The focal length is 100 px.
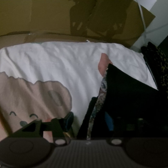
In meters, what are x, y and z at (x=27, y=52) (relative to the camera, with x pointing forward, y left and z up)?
(0.204, 0.144, 0.084)

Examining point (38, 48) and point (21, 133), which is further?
point (38, 48)

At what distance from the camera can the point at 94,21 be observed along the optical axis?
0.28m

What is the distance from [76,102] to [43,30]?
11.32 inches

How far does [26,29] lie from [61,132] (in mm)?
366

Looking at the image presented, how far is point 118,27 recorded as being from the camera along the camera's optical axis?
30.3 cm

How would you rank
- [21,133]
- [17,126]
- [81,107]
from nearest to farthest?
[21,133] < [17,126] < [81,107]

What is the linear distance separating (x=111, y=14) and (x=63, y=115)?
334mm

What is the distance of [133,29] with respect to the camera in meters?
0.30

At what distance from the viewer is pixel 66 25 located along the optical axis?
0.28 m

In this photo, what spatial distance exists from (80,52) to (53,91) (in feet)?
0.45

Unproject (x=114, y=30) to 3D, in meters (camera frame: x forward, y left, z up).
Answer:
(0.316, -0.114, 0.209)

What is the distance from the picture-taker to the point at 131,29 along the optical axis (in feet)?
1.00

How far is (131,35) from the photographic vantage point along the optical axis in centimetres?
33.4

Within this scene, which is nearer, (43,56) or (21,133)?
(21,133)

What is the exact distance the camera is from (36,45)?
0.740ft

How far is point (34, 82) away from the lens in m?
0.17

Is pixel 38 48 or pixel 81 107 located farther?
pixel 38 48

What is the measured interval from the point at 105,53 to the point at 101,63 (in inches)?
1.88

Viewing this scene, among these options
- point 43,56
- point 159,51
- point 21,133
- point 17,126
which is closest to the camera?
point 21,133

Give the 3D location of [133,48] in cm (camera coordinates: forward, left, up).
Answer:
(40.4, -24.2, 17.9)

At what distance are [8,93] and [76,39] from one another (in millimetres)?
277

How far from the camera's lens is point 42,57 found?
207mm
